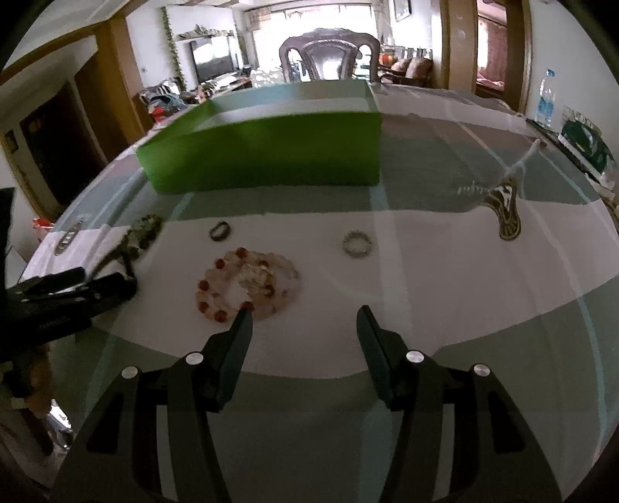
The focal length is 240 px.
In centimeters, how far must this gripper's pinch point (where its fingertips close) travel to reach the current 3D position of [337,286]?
3.2

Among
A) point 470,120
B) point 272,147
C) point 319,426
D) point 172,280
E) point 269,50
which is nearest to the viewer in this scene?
point 319,426

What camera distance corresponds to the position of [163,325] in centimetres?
14.5

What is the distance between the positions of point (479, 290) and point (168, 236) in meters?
0.272

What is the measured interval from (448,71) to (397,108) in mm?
1967

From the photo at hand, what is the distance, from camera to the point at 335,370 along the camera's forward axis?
116mm

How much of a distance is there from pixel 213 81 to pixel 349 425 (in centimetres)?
459.8

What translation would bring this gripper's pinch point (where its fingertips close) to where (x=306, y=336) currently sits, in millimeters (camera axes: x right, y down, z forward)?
(-1, 13, 2)

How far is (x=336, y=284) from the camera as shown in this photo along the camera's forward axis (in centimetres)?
15.2

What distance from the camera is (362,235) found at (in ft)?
0.581

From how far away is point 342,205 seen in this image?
0.666ft

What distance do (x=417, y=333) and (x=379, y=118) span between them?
16.2cm

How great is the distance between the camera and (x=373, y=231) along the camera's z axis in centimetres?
17.9

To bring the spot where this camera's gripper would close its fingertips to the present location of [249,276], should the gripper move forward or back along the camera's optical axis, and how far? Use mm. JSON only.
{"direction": "forward", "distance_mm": 33}

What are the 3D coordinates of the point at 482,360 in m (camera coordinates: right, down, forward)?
(0.105, 0.065, 0.101)

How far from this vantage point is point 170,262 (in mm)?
185

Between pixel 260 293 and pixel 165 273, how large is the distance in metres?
0.096

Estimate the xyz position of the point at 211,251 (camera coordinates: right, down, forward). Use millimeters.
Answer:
(-79, 0, 186)

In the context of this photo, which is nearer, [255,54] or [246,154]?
[246,154]

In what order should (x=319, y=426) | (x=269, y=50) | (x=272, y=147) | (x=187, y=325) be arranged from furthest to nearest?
1. (x=269, y=50)
2. (x=272, y=147)
3. (x=187, y=325)
4. (x=319, y=426)

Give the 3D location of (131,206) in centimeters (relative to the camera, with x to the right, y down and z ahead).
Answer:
(-25.0, -6.4, 26.9)

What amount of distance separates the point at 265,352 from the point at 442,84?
241.2cm

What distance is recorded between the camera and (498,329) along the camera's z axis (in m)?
0.110

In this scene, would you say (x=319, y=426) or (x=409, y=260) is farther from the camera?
(x=409, y=260)

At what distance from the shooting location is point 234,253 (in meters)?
0.170

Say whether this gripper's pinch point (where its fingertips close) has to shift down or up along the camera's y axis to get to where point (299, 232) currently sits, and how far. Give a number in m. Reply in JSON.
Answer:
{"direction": "up", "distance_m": 0.051}

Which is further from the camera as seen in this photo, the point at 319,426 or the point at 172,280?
the point at 172,280
